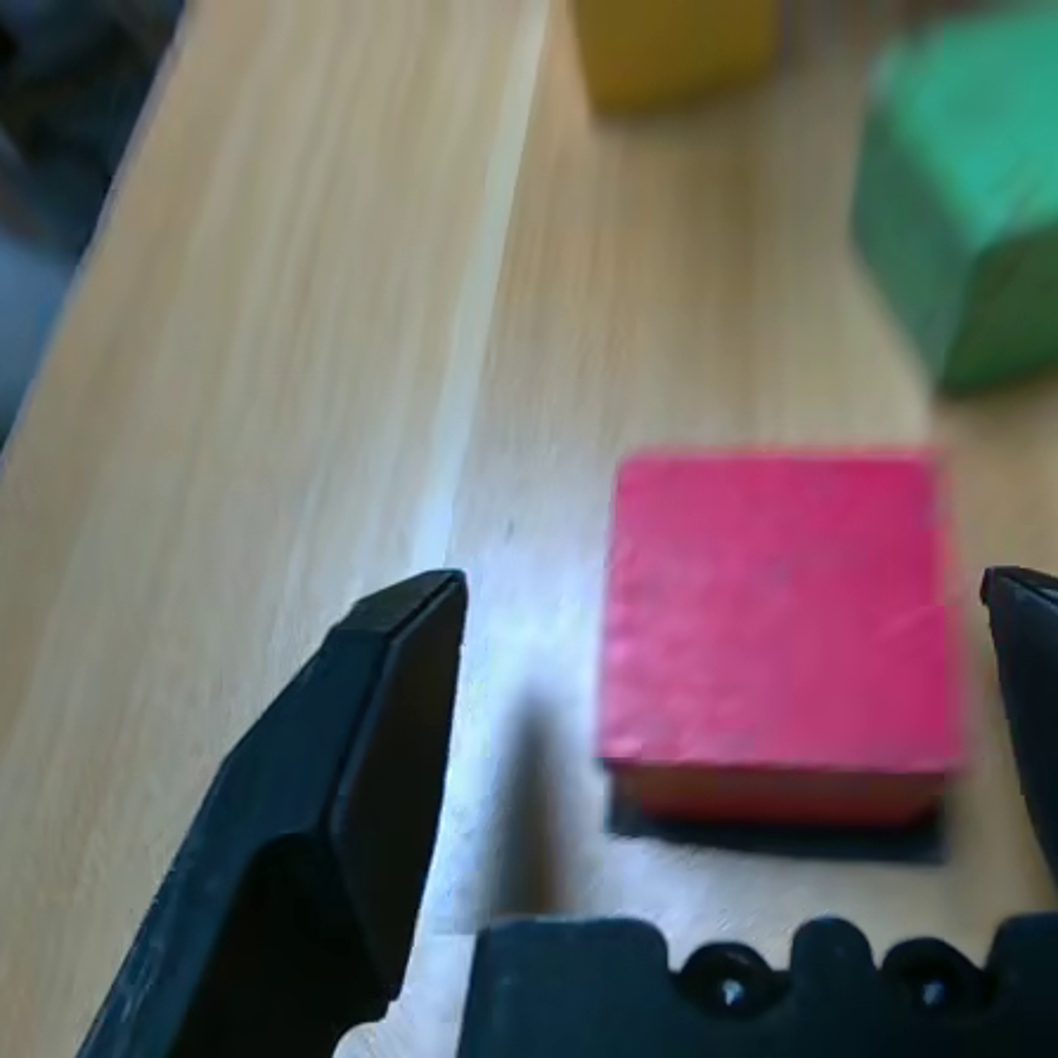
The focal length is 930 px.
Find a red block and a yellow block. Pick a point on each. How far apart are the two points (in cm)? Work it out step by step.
Red block: at (779, 680), depth: about 10.9 cm
Yellow block: at (654, 53), depth: about 19.4 cm
Difference across the image: about 12.2 cm
Depth difference = 19.4 - 10.9 = 8.5 cm
Straight-line distance = sqrt(difference across the image^2 + depth difference^2) = sqrt(12.2^2 + 8.5^2) = 14.9 cm
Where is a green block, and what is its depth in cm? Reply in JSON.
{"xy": [1049, 166], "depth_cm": 13.6}
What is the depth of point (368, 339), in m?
0.18
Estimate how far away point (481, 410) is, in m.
0.17
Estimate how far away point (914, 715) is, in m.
0.11
